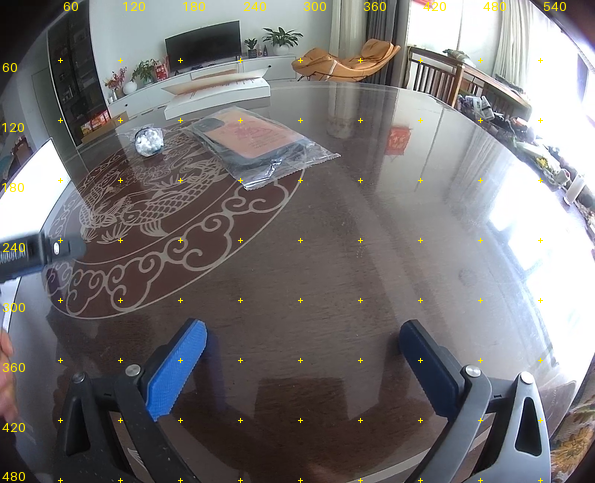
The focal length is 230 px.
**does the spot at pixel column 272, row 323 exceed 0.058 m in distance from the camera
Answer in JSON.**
{"answer": true}

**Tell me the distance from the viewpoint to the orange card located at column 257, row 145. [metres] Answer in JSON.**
{"answer_m": 0.203}

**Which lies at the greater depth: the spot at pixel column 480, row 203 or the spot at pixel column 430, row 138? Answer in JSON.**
{"answer": "spot at pixel column 430, row 138"}

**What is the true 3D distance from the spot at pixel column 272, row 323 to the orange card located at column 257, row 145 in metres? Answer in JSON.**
{"answer_m": 0.169}

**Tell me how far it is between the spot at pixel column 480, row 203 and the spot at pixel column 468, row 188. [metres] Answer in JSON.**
{"answer_m": 0.024}

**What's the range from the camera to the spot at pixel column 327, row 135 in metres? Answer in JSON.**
{"answer_m": 0.244}

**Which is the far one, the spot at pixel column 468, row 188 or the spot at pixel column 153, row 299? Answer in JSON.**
{"answer": "spot at pixel column 468, row 188"}

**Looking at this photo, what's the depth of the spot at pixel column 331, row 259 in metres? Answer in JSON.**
{"answer_m": 0.142}

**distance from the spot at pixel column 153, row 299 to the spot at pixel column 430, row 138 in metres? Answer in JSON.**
{"answer_m": 0.377}

